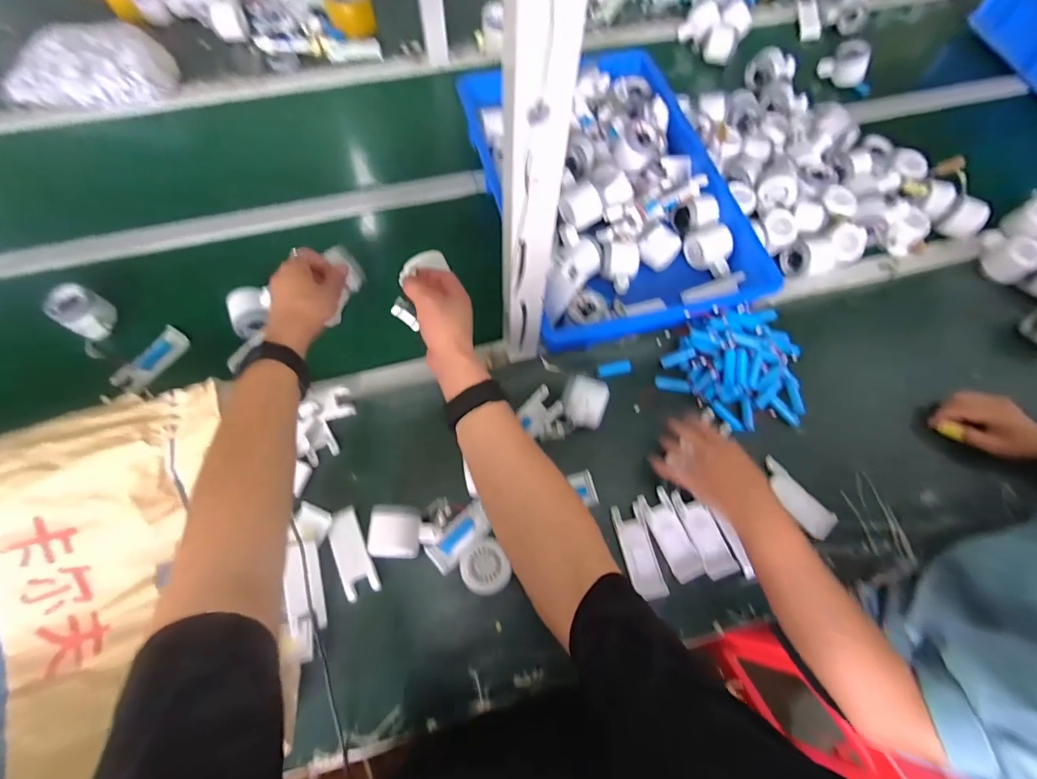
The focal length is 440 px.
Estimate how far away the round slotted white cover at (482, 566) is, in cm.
49.0
